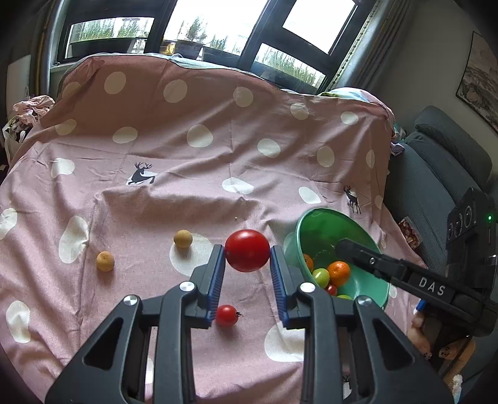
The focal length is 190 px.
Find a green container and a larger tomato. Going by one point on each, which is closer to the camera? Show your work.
Green container: at (320, 227), depth ~ 35.8 cm
Larger tomato: at (246, 247), depth ~ 11.3 cm
Depths: 11.3 < 35.8
Closer to the camera: larger tomato
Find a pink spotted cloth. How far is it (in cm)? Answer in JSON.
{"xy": [147, 148], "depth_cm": 37.6}
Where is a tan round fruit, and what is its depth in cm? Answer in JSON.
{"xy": [182, 239], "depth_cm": 25.5}
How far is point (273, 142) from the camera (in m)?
0.539
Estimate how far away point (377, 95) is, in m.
1.010
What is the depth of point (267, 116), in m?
0.546
